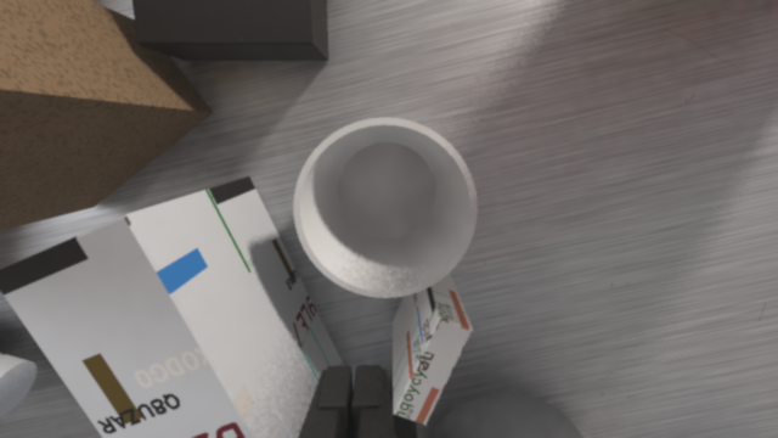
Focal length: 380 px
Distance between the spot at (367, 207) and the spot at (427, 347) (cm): 8.5
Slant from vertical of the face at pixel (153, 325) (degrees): 90
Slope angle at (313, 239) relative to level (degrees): 81
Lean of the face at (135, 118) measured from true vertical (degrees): 0
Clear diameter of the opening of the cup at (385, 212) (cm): 6.7
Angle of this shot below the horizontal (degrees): 77
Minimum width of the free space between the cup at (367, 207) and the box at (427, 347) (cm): 0.5
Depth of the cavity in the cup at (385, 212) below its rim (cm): 5.3
